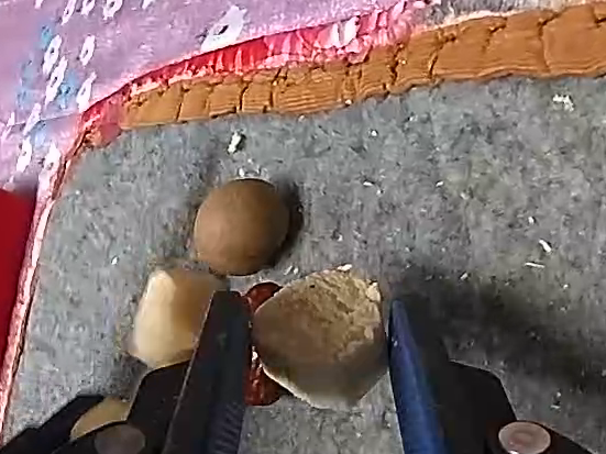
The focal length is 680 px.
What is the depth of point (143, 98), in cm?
24.3
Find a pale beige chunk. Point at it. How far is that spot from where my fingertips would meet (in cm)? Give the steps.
Where the fingertips would meet: at (320, 326), depth ≈ 12.9 cm
Pale beige chunk: at (326, 336), depth ≈ 11.7 cm
Forward = object depth - fingertip depth = 11.7 - 12.9 = -1.2 cm
Right of the fingertips ≈ 0.1 cm
Down from the fingertips ≈ -0.1 cm
Total distance = √(forward² + right² + down²) = √((-1.2)² + 0.1² + (-0.1)²) = 1.2 cm
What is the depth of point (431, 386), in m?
0.091
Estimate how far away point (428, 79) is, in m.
0.155
